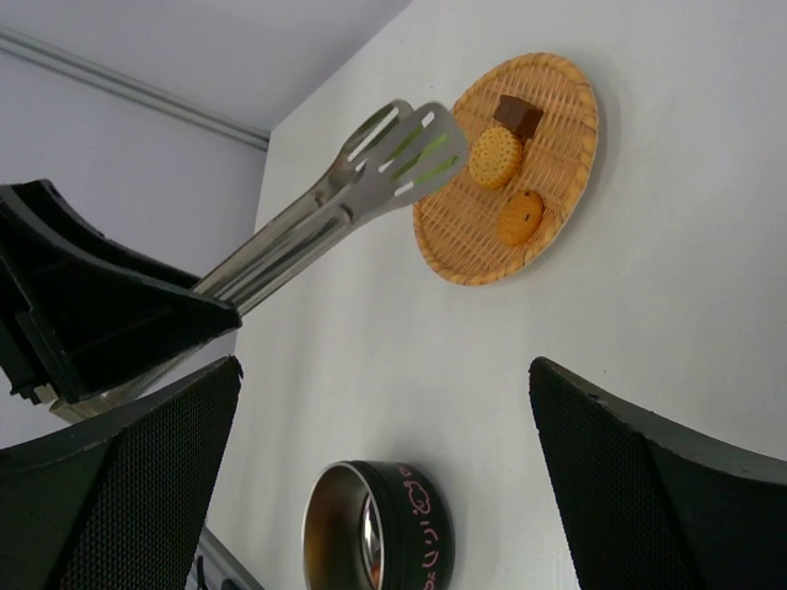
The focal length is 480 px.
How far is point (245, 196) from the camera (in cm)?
93.6
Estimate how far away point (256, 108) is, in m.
0.866
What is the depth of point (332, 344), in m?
0.555
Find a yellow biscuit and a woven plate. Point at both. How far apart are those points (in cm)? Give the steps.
Yellow biscuit: at (496, 156), depth: about 36.7 cm
Woven plate: at (455, 220), depth: about 40.1 cm
Difference across the image: about 5.1 cm
Depth difference = 40.1 - 36.7 = 3.4 cm
Total distance = sqrt(difference across the image^2 + depth difference^2) = sqrt(5.1^2 + 3.4^2) = 6.1 cm
